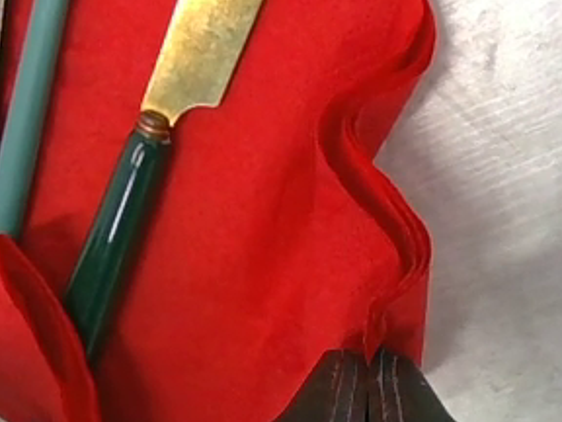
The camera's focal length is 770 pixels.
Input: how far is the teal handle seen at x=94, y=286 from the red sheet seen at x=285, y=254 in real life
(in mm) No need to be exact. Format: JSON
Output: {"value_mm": 48}
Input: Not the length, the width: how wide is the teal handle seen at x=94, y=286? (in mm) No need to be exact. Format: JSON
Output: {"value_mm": 11}
